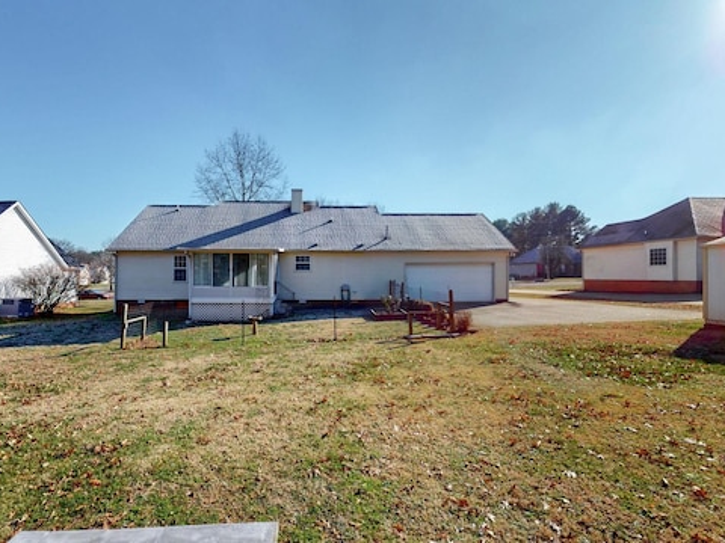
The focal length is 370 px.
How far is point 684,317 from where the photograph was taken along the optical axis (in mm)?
14865

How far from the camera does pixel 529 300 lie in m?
22.3

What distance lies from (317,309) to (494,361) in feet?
35.8

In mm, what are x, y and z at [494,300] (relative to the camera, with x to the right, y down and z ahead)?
(6708, 1552, 20662)

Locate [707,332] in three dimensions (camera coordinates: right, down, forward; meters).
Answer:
(9.30, 1.68, 11.58)

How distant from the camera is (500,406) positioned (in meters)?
5.86

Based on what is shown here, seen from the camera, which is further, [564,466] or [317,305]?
[317,305]

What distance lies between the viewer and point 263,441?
14.5 ft

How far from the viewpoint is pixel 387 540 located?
293 cm

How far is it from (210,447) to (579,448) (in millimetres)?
4222

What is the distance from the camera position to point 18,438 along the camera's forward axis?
13.7 ft

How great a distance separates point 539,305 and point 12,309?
2502 centimetres

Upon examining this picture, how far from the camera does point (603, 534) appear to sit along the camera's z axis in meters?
3.17

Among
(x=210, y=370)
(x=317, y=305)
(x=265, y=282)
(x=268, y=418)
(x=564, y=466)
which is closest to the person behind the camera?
(x=564, y=466)

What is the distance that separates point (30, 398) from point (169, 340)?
5.13m

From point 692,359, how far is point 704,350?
1200 millimetres

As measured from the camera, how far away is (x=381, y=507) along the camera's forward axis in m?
3.31

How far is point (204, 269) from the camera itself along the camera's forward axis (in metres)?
14.6

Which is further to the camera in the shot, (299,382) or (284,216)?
(284,216)

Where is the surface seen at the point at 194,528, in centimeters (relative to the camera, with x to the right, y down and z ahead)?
(-132, 200, 275)

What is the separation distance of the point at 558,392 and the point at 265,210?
18.4 meters

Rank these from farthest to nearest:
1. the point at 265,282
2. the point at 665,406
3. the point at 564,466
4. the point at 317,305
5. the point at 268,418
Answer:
1. the point at 317,305
2. the point at 265,282
3. the point at 665,406
4. the point at 268,418
5. the point at 564,466
